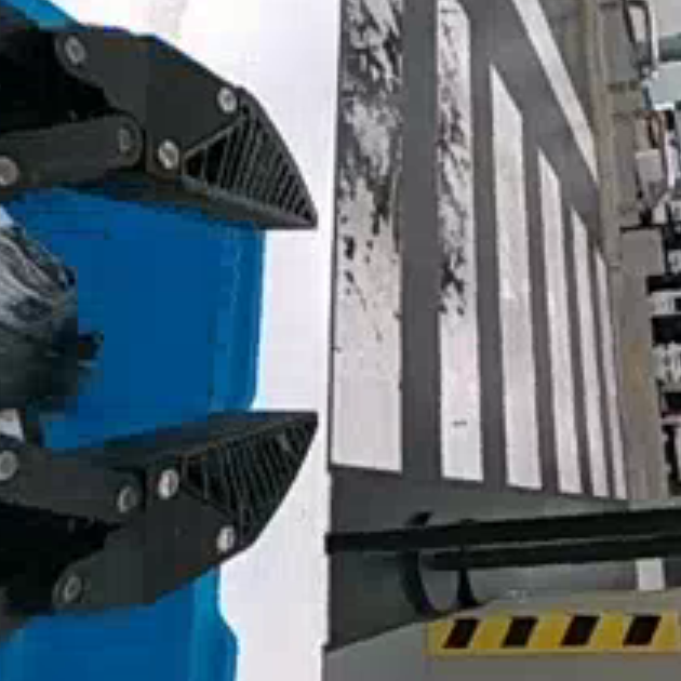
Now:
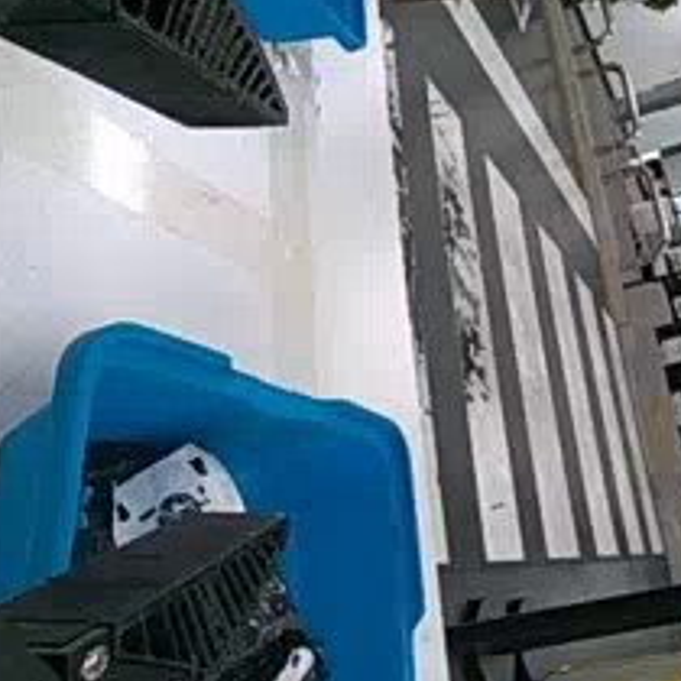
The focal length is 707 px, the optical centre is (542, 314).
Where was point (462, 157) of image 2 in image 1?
[465, 61]
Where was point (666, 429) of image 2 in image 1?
[644, 379]
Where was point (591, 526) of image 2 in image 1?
[556, 460]
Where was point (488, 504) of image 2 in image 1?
[450, 419]
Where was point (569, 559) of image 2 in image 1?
[529, 489]
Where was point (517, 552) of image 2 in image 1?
[475, 473]
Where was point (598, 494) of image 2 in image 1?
[567, 430]
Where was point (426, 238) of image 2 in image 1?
[416, 135]
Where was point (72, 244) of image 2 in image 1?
out of view
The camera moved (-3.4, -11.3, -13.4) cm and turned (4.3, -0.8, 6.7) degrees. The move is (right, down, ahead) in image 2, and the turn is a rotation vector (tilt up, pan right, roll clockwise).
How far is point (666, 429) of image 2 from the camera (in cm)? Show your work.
In image 1: (644, 379)
Lens distortion: small
Corrected for the turn = (644, 379) rotated by (-4.3, 0.8, -6.7) degrees = (665, 420)
Shift in y = 420 - 429 = -9 px, too small to triangulate
Depth ≈ 746.8 cm
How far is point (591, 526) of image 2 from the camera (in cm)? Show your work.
In image 1: (556, 460)
Lens distortion: small
Corrected for the turn = (556, 460) rotated by (-4.3, 0.8, -6.7) degrees = (587, 513)
Shift in y = 513 - 526 = -13 px
Pixels from centre = 513 - 314 = 199 px
Depth = (focal length × move down - pixels from centre × move ahead) / shift = (707 × (-11.3) - 199 × (-13.4)) / (-13) = (-7989.1 - (-2666.6)) / (-13) = -5322.5 / (-13) = 409.4 cm
